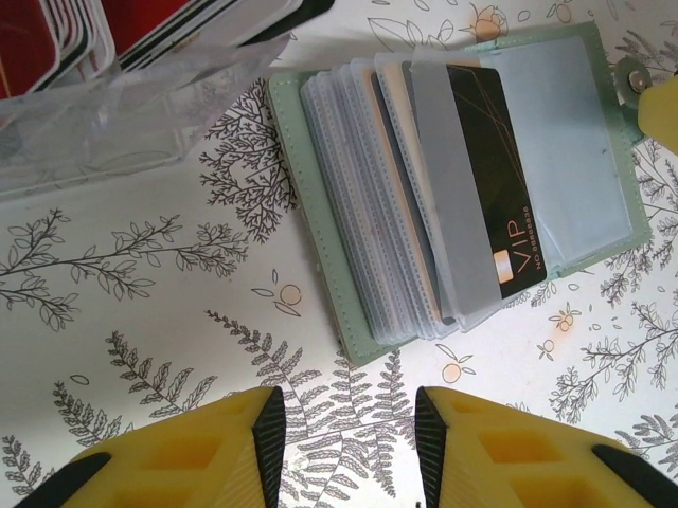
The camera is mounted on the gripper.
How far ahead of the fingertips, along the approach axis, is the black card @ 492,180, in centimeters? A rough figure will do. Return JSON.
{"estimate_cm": 8}
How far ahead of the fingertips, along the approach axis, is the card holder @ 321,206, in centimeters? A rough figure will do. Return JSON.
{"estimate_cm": 7}
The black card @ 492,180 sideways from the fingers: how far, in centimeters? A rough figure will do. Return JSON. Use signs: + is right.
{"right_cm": 5}
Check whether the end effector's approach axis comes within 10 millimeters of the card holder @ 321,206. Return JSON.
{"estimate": false}
